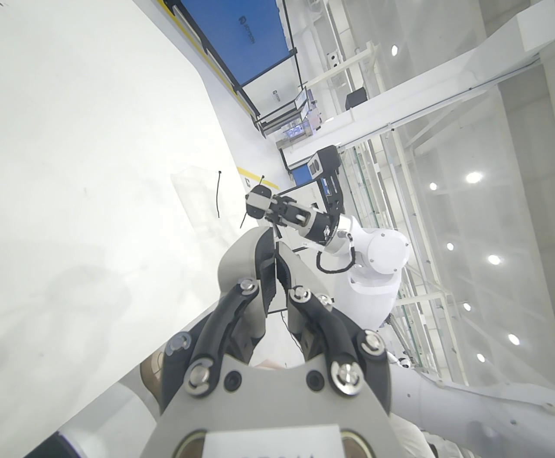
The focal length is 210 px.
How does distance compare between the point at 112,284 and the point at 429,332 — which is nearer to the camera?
the point at 112,284

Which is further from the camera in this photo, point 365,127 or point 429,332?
point 429,332

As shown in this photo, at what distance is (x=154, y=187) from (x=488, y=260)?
4584 millimetres

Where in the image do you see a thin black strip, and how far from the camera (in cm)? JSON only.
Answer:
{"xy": [243, 220], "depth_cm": 50.2}

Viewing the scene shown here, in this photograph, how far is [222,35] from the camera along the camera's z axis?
6.579 feet

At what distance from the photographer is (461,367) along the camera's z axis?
412.8 centimetres

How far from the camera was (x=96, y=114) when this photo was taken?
8.97 inches

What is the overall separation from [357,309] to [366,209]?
4.867 meters

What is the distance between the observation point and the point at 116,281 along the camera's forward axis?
19.2cm

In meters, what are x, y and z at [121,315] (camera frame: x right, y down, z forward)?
(-0.147, 0.071, 0.186)

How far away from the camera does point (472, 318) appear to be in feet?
12.262

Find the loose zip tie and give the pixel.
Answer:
(217,195)

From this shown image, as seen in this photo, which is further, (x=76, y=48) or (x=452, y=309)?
(x=452, y=309)

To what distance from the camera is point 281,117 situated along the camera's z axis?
3.394 metres

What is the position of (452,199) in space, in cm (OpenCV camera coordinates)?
(314.3, -76.3, 341.1)

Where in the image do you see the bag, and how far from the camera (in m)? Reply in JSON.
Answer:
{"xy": [186, 186], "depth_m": 0.341}

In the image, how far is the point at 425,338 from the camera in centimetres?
436.3

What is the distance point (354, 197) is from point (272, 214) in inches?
191.80

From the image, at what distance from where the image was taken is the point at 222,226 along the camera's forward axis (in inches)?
16.09

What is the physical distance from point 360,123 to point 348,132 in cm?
22.6
